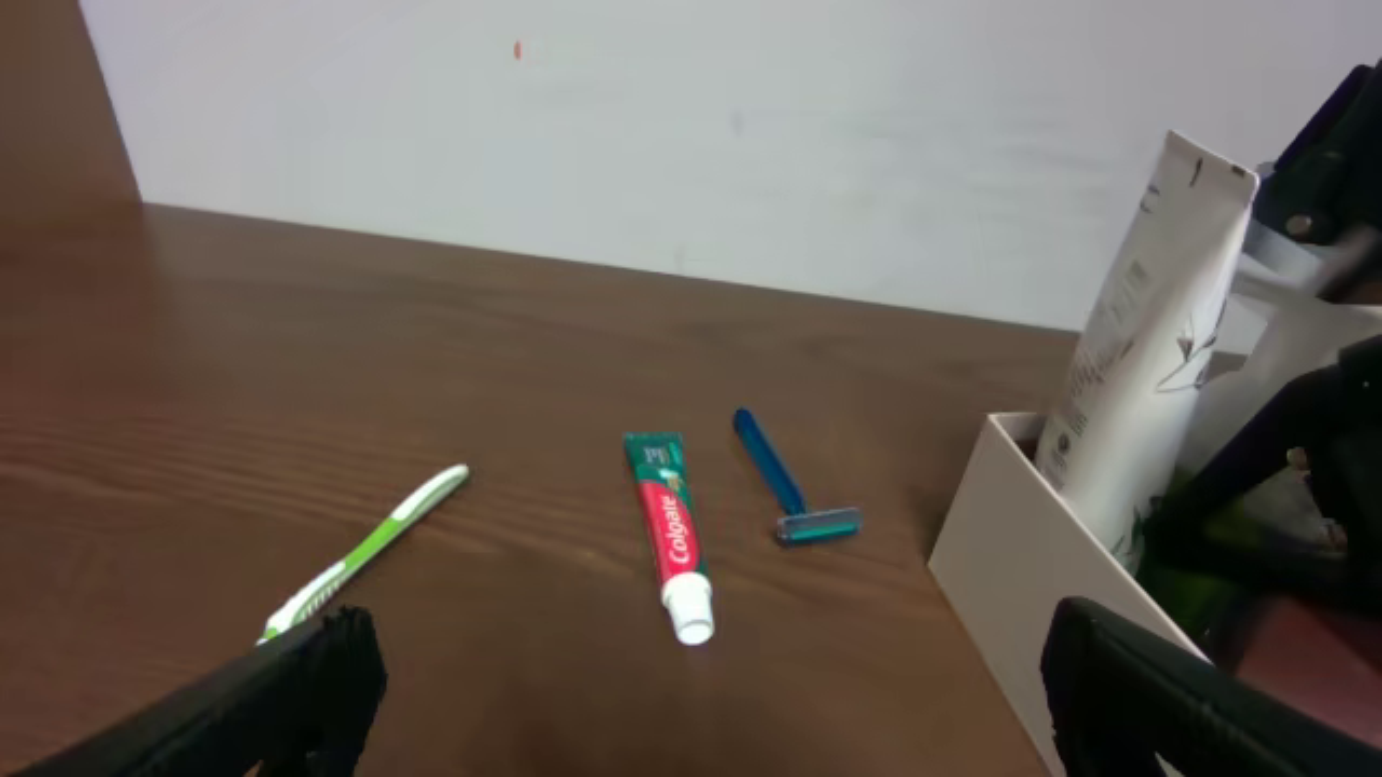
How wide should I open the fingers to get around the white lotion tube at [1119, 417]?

Best guess: 41 mm.

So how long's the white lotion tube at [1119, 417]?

That's around 128 mm.

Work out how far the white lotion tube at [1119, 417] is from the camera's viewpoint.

It's roughly 240 mm from the lens.

